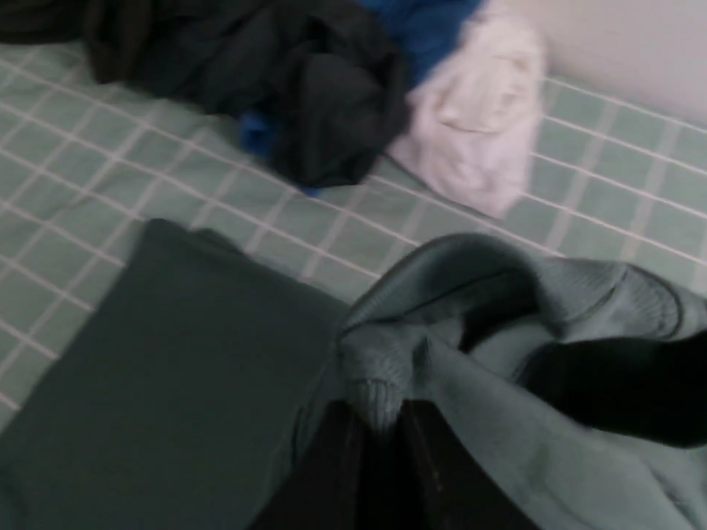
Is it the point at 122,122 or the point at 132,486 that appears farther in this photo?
the point at 122,122

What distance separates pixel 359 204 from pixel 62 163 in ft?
0.808

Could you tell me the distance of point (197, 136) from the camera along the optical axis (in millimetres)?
555

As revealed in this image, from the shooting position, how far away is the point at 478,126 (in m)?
0.519

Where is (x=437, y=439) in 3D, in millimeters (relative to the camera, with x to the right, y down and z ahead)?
(12, 26, 98)

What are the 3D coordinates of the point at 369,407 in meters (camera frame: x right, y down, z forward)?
(0.003, 0.023, 0.107)

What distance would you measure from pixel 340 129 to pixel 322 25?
86 mm

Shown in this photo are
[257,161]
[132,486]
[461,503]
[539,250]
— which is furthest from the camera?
[257,161]

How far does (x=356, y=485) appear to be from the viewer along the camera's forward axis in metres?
0.087

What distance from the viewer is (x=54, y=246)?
1.649 ft

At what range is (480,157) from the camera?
50.9cm

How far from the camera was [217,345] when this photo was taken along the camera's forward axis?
1.466 ft

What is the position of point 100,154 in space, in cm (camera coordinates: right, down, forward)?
(-20.7, -9.0, 55.1)

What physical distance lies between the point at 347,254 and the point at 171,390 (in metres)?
0.153

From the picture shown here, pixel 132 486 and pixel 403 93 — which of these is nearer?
pixel 132 486

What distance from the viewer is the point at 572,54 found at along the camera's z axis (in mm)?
558

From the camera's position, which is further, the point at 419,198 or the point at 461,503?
the point at 419,198

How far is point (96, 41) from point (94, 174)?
113 millimetres

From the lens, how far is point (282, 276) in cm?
46.6

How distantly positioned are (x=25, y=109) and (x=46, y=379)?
0.266 meters

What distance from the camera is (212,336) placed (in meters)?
0.451

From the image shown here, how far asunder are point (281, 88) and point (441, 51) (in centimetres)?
12.7

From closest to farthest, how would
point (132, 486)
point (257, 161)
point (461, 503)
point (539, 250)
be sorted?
point (461, 503) < point (132, 486) < point (539, 250) < point (257, 161)
